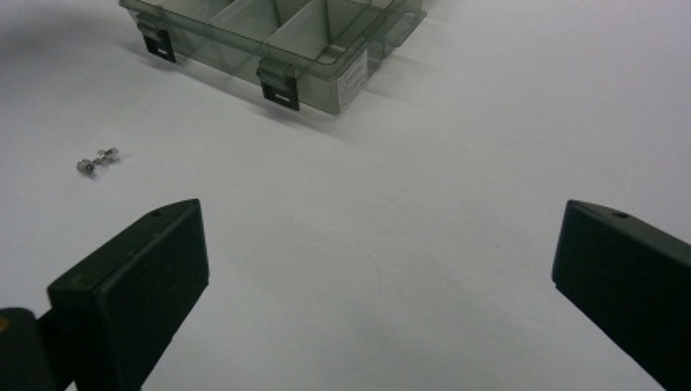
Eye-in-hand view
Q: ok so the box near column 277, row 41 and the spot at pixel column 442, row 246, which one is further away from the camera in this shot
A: box near column 277, row 41
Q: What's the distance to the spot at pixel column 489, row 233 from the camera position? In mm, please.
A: 184
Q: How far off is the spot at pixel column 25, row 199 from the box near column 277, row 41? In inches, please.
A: 7.3
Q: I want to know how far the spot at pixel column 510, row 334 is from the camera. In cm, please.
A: 15.8
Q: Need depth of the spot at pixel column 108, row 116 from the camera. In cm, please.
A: 25.2
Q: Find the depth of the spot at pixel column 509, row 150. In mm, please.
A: 210
